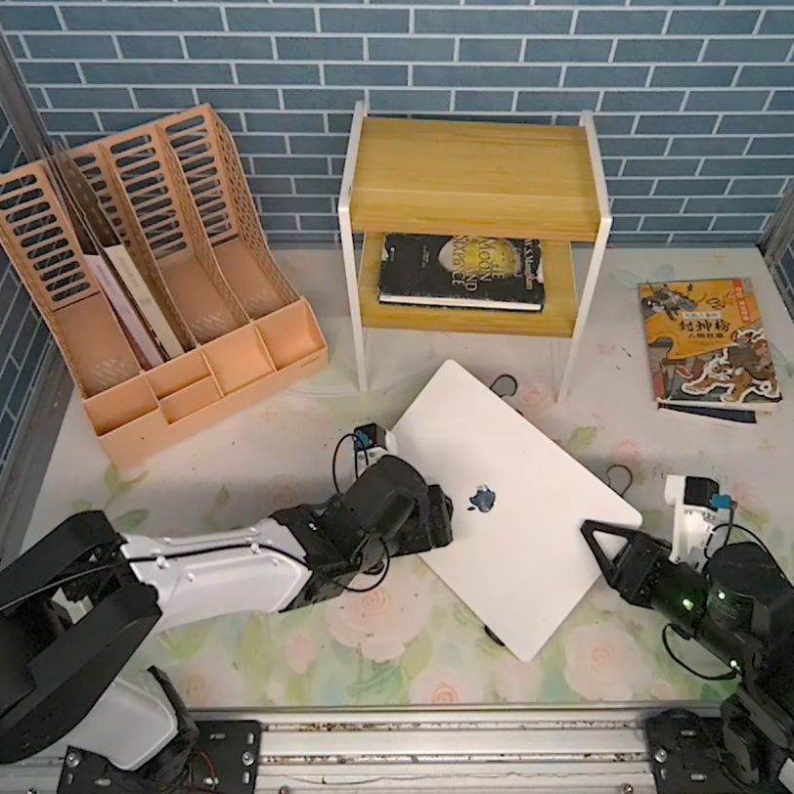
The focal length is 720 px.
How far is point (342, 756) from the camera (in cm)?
76.5
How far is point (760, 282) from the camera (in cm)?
120.5
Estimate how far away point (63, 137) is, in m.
1.10
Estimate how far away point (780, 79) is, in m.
1.03
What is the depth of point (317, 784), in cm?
74.0
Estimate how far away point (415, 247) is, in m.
0.98
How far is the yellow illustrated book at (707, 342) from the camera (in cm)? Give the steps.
Edge pixels: (648, 348), (766, 335)
Physical size ≈ 17.1 cm
Apparent size = √((766 - 648)² + (348 - 335)²) = 119 px
Depth = focal length · physical size / apparent size = 720 · 17.1 / 119 = 103.5 cm
